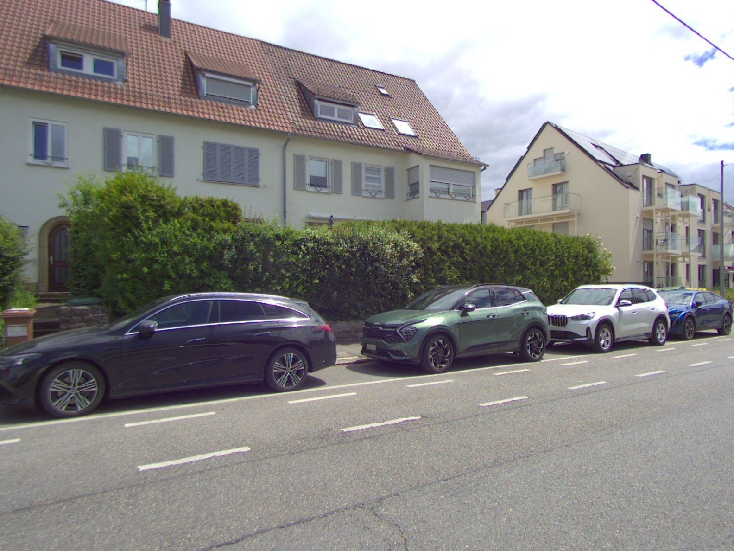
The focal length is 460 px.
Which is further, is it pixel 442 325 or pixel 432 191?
pixel 432 191

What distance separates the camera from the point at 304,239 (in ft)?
36.6

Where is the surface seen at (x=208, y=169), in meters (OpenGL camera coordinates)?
(-6.34, 4.06, -18.23)

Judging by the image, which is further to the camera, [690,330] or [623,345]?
[690,330]

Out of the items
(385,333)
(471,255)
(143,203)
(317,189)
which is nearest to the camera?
(385,333)

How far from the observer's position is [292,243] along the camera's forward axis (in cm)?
1103

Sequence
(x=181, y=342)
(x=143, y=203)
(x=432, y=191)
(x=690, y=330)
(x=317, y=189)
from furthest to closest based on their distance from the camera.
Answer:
(x=432, y=191) > (x=317, y=189) > (x=690, y=330) > (x=143, y=203) > (x=181, y=342)

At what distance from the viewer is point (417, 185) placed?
21.7 meters

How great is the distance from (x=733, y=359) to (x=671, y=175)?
30.4 meters

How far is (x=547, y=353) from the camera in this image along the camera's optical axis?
417 inches

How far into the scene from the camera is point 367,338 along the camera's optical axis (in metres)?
8.70

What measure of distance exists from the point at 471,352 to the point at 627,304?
5512 mm

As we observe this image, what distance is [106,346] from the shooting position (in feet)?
18.8

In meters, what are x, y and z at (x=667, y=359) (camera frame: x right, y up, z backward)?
(6.18, -1.67, -9.46)

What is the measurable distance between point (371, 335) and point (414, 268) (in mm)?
4679

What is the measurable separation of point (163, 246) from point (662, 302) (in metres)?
13.2

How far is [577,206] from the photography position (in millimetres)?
31642

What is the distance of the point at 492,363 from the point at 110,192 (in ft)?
27.6

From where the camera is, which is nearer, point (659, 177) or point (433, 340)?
point (433, 340)

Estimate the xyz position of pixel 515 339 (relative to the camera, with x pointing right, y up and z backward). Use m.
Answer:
(3.23, -1.32, -9.91)

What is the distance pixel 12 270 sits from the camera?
32.1ft

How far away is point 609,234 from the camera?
30006mm

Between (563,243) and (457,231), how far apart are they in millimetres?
5475
